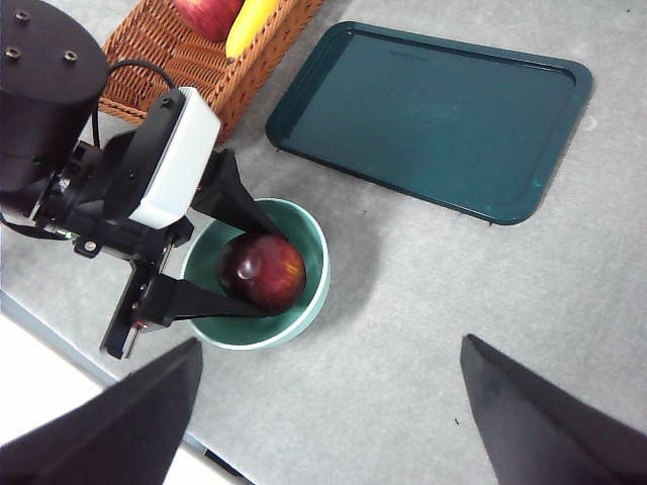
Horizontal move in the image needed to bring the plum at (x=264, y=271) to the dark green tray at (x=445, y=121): right.
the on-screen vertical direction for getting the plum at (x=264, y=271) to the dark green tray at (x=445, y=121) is up
